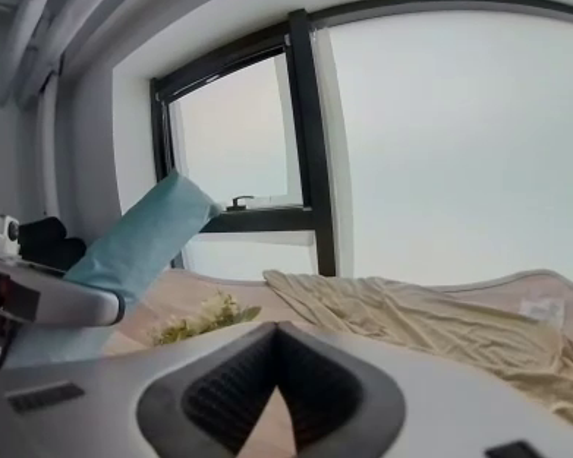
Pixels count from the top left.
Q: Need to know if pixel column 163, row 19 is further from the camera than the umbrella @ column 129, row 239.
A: yes
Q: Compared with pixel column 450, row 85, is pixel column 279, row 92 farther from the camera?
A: yes
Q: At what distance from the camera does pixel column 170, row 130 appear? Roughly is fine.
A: 113 cm
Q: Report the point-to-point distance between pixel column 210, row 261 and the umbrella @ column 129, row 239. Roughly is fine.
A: 114 cm
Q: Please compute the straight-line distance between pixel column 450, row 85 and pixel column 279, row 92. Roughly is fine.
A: 74 cm
